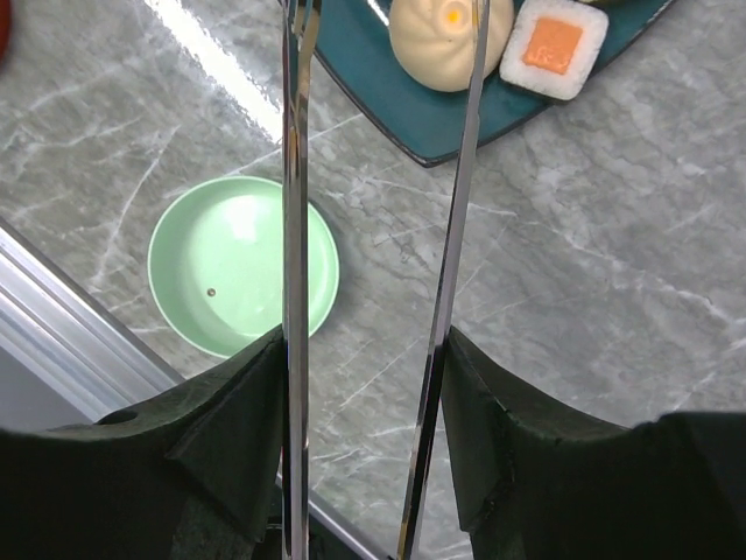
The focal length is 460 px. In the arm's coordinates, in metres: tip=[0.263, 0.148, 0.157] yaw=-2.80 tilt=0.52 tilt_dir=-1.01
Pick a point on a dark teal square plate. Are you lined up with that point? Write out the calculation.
Dark teal square plate: at (421, 119)
Going straight down, the gripper lands at: (405, 222)
Error right in the picture ~ 0.010 m
Error up in the picture ~ 0.062 m
Picture right, in the arm's axes = (cos(yaw), sin(yaw)) = (cos(-2.80), sin(-2.80)) = (-0.942, -0.335)
Picture up, in the arm's axes = (-sin(yaw), cos(yaw)) = (0.335, -0.942)
Move = error right * picture right + error up * picture up = 0.010 * (-0.942, -0.335) + 0.062 * (0.335, -0.942) = (0.011, -0.062) m
Target = tip + move = (0.263, 0.148) + (0.011, -0.062) = (0.274, 0.086) m
Length of the move = sqrt(0.011**2 + (-0.062)**2) = 0.063 m
Lined up (within 0.02 m)? 0.063 >= 0.02, so no
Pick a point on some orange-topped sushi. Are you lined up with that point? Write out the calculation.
Orange-topped sushi: at (555, 41)
Going straight down, the gripper lands at: (405, 222)
Error right in the picture ~ 0.072 m
Error up in the picture ~ 0.098 m
Picture right, in the arm's axes = (cos(yaw), sin(yaw)) = (cos(-2.80), sin(-2.80)) = (-0.942, -0.335)
Picture up, in the arm's axes = (-sin(yaw), cos(yaw)) = (0.335, -0.942)
Move = error right * picture right + error up * picture up = 0.072 * (-0.942, -0.335) + 0.098 * (0.335, -0.942) = (-0.035, -0.116) m
Target = tip + move = (0.263, 0.148) + (-0.035, -0.116) = (0.228, 0.032) m
Length of the move = sqrt((-0.035)**2 + (-0.116)**2) = 0.121 m
Lined up (within 0.02 m)? 0.121 >= 0.02, so no
